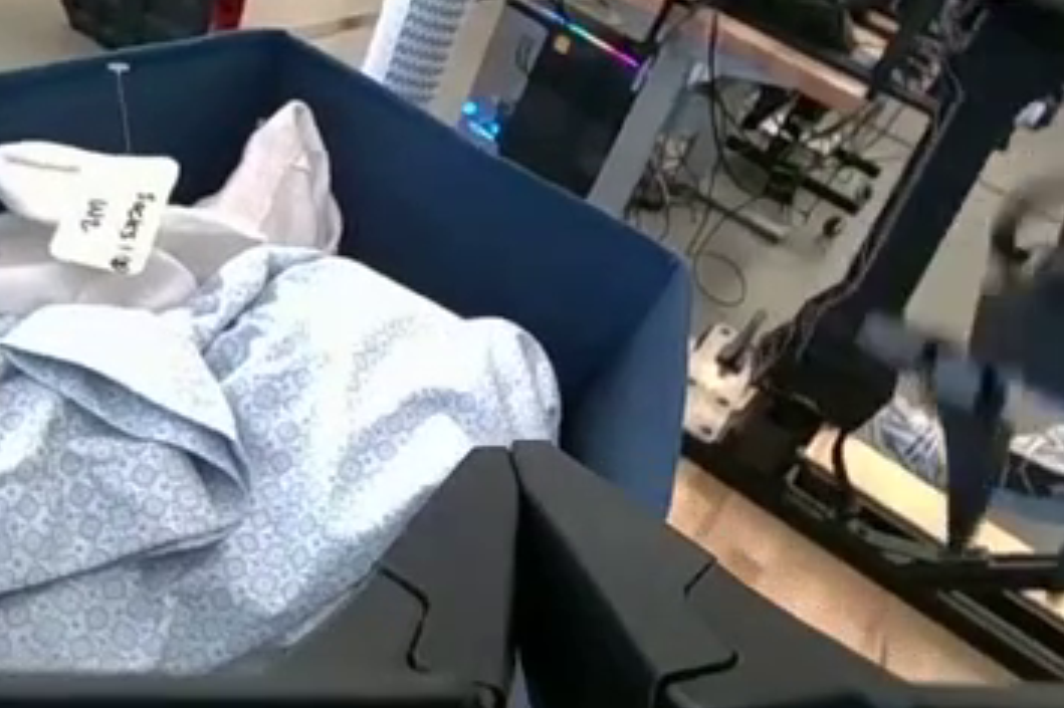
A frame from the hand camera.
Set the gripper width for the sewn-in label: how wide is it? 34 millimeters
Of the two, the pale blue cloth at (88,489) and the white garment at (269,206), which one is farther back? the white garment
